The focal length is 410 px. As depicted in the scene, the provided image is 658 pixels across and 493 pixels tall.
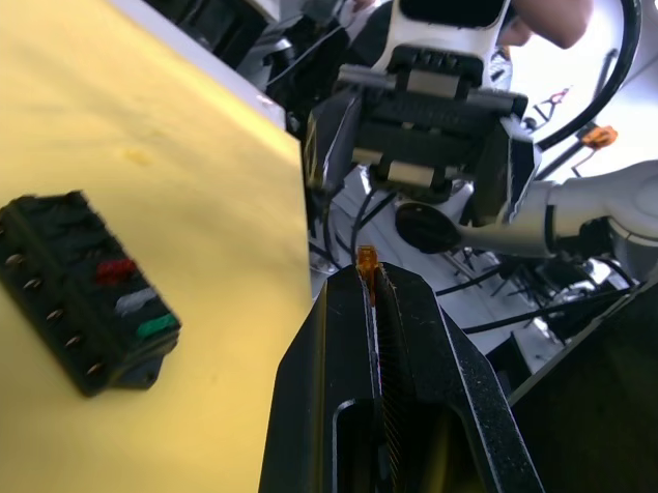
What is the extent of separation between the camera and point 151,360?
18.9cm

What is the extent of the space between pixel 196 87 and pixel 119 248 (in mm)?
337

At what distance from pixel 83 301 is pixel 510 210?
16.6 centimetres

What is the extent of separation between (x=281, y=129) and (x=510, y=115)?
1.550 feet

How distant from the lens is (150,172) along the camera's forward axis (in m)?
0.301

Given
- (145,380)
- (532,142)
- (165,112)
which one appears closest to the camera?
(532,142)

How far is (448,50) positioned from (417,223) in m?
0.227

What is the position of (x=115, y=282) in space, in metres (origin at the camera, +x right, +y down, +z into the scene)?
(-0.095, 0.016, 0.181)

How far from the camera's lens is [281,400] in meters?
0.061

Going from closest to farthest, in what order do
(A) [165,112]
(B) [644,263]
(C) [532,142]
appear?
1. (C) [532,142]
2. (B) [644,263]
3. (A) [165,112]

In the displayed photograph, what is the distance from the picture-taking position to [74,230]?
18.5 centimetres

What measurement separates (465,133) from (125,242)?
0.194 metres

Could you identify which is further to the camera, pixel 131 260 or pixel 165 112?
pixel 165 112

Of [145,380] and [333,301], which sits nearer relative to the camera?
[333,301]

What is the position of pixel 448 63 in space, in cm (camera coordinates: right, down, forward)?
(4.7, -7.2, 16.0)

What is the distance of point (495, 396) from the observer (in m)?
0.061

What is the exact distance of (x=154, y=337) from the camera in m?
0.176

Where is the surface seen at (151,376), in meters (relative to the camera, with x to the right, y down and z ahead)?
(-0.083, 0.061, 0.190)

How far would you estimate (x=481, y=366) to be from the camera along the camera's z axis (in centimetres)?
6.5

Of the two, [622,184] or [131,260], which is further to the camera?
[622,184]

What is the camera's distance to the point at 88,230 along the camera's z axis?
0.190 metres

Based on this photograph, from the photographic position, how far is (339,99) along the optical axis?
6.31 inches

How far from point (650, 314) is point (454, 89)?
196mm
